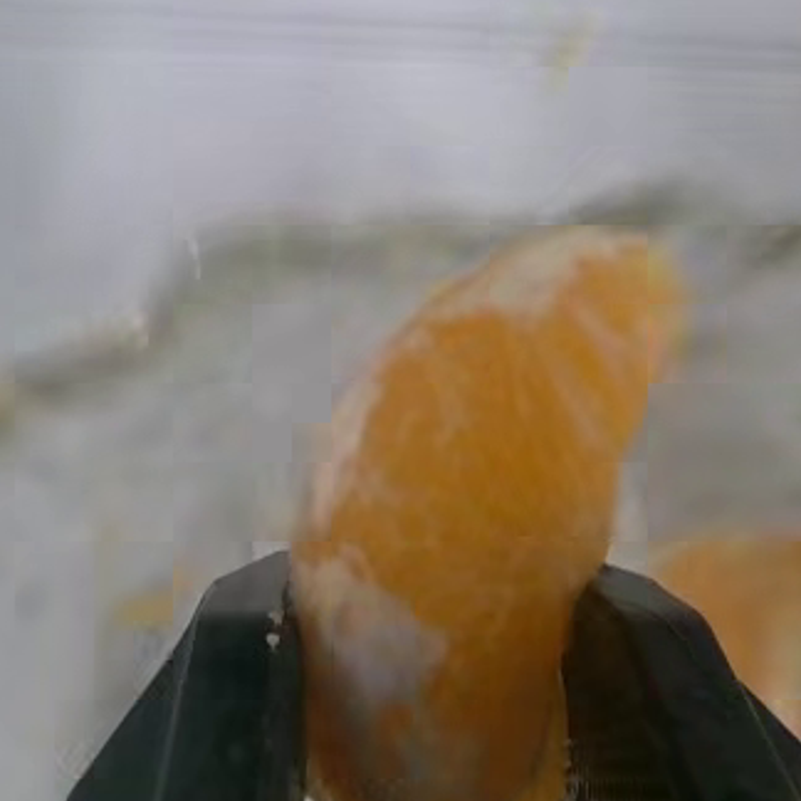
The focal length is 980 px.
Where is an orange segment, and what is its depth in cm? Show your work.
Position in the image: (456, 527)
Edges: (306, 510), (586, 580)
Size in the image = √((586 − 306)² + (580 − 510)²) = 289 px
Actual size ≈ 2.4 cm
Distance from the camera = focal length × actual size ÷ size in the image = 980 × 2.4 ÷ 289 = 8.1 cm
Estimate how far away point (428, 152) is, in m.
0.172
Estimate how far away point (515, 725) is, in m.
0.082
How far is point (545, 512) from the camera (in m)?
0.081
